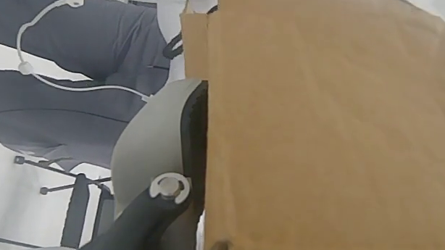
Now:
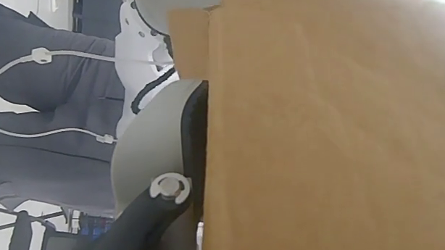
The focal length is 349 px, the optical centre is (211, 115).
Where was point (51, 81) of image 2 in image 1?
[103, 50]
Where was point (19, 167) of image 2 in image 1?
[73, 131]
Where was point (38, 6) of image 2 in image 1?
out of view
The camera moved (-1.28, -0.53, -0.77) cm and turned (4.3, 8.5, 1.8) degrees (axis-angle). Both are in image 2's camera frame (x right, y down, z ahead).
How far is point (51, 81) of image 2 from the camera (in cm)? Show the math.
Match in image 1: (103, 50)
Lens distortion: small
Without the rotation = (103, 50) rotated by (-4.3, -8.5, -1.8) degrees = (43, 78)
Disparity in x = 43 - 51 = -8 px, too small to triangulate
Depth ≈ 83.6 cm
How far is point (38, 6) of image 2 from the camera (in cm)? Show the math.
Match in image 1: out of view, so can't triangulate
Depth ≈ 293.9 cm
